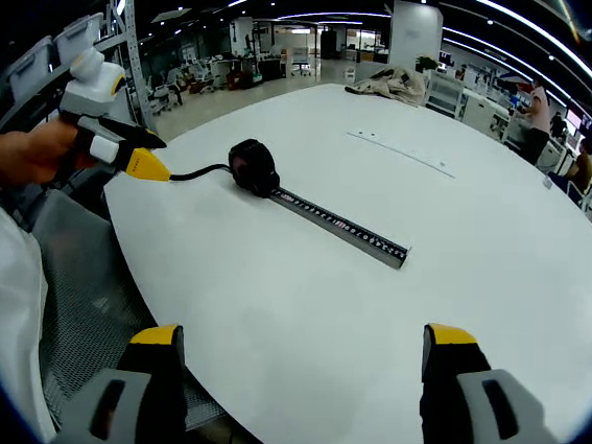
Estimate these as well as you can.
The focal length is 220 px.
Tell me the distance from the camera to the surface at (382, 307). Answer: 9.1 in
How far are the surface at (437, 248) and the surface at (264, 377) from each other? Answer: 11.5 in
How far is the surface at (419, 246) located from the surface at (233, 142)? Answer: 19.0 in
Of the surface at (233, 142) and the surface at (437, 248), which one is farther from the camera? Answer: the surface at (233, 142)
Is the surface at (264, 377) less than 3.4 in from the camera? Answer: no
